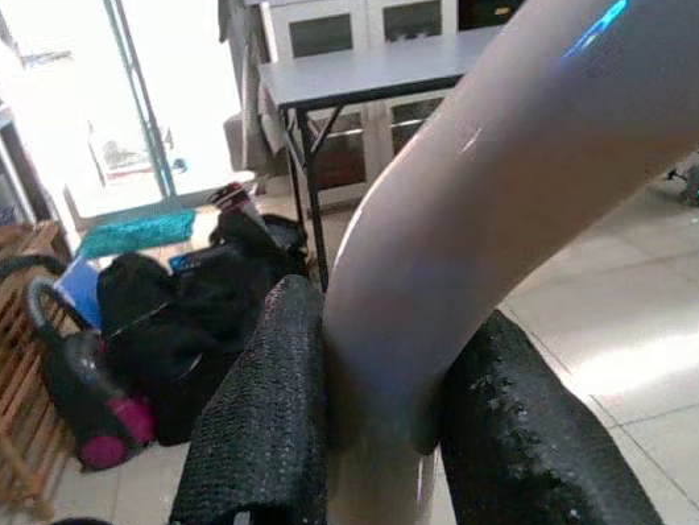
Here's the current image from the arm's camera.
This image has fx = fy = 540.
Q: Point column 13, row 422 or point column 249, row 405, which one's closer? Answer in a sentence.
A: Point column 249, row 405 is in front.
